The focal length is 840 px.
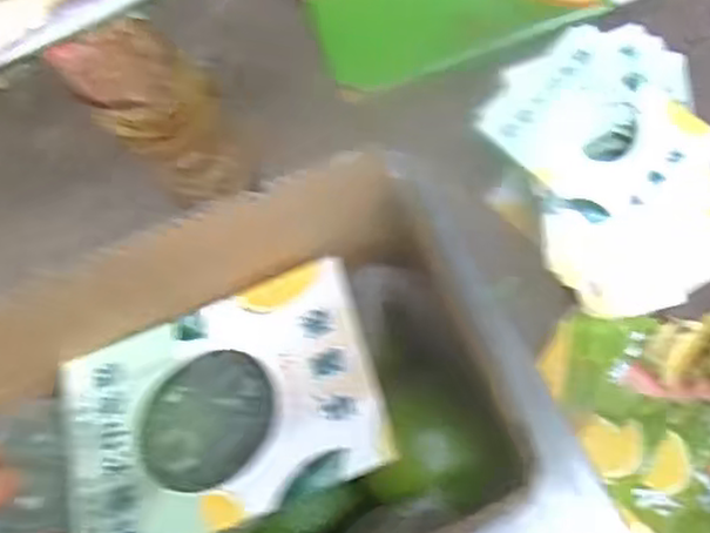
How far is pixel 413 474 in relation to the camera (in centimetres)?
39.5

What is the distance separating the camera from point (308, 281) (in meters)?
0.424

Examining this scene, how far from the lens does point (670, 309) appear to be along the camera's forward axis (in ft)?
2.115

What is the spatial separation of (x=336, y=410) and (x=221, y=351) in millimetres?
73

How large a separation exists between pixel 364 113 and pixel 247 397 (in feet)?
1.278

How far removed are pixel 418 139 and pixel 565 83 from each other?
16.5cm

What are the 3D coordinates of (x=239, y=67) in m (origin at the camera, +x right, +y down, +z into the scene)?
(-0.099, -0.180, 0.787)

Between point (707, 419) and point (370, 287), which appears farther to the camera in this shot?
point (707, 419)

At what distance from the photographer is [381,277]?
0.410 meters

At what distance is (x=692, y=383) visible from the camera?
611 millimetres

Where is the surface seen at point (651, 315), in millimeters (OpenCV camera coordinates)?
(238, 39, 648)

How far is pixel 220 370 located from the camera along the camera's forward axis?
42.9 cm

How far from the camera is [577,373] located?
645mm

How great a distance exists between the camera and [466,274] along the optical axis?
60.4 cm

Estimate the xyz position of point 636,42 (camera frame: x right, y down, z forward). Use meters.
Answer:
(0.212, -0.169, 0.605)

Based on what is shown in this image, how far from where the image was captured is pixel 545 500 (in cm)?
53.8

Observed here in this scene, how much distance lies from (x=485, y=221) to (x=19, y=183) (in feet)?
1.412

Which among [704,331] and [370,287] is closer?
[370,287]

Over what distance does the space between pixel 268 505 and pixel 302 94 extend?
46.4 centimetres

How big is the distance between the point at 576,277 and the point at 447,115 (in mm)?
214
